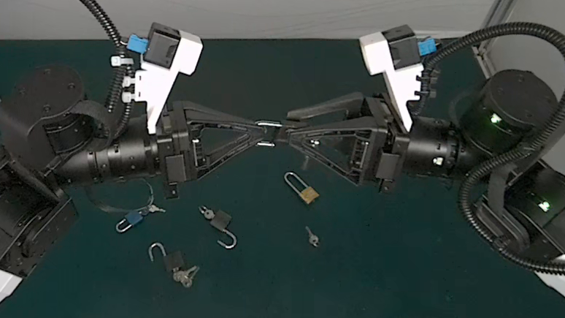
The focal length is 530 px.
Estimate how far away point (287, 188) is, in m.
1.003
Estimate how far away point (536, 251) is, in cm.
46.1
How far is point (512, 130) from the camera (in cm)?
43.3
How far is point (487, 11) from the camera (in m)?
1.229
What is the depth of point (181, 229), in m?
0.939
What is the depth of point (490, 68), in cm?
126.4
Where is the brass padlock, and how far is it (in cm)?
(306, 191), 98.0 cm
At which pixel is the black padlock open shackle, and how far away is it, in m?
(221, 219), 0.948 m
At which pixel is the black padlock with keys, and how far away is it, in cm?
(175, 261), 89.8 cm
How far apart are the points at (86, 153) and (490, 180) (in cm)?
35.6
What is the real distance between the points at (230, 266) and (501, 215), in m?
0.526
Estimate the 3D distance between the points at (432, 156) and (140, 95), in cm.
27.9
